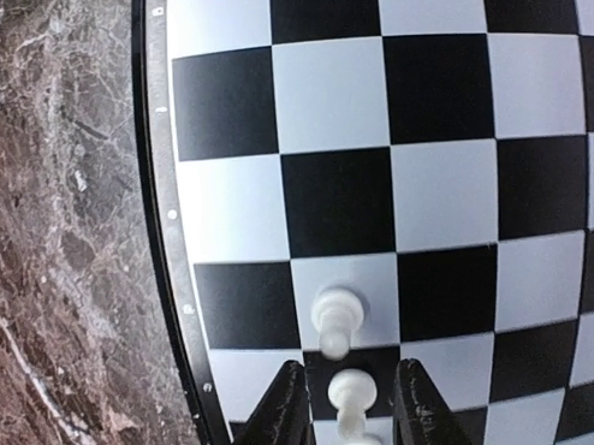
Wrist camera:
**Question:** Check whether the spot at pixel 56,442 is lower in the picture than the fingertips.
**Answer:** yes

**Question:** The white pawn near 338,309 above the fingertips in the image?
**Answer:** yes

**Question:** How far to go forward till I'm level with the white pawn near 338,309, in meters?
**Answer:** 0.028

